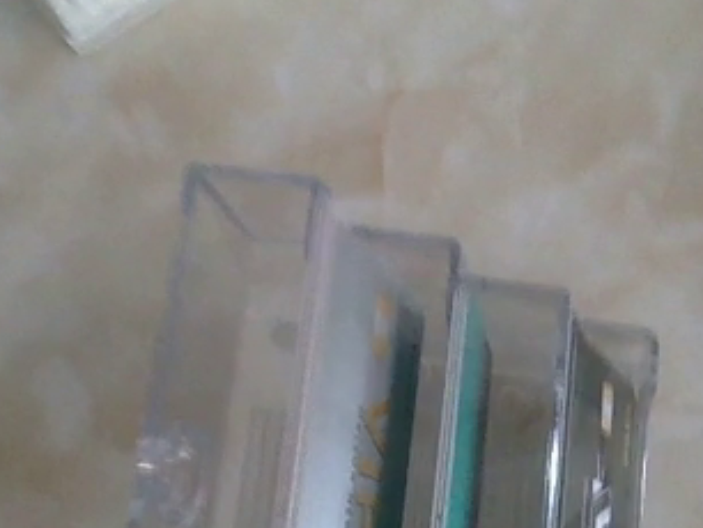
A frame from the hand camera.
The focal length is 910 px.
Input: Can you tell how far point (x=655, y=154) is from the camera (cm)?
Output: 25.8 cm
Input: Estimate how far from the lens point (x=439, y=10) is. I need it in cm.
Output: 27.4 cm
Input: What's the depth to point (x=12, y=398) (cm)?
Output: 23.9 cm
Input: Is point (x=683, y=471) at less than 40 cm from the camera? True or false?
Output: True
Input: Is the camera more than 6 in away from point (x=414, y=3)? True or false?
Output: True
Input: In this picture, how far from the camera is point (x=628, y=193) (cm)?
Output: 25.5 cm
